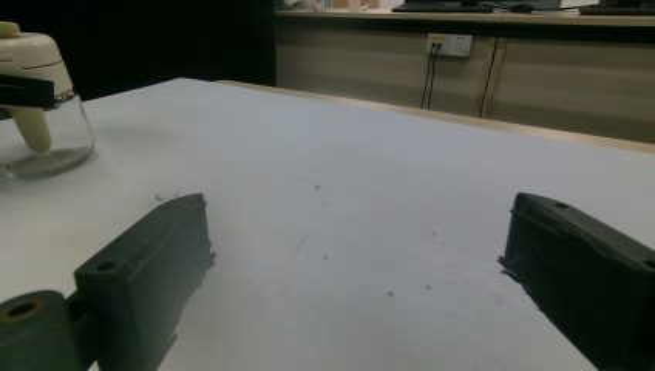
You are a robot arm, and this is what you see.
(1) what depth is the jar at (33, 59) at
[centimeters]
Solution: 27.4
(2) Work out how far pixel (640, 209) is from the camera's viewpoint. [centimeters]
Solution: 25.6
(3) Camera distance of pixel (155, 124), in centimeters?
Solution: 42.5
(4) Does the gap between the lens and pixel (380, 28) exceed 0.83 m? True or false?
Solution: true
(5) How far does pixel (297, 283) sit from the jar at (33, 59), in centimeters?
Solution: 28.7
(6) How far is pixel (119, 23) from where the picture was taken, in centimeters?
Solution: 82.8
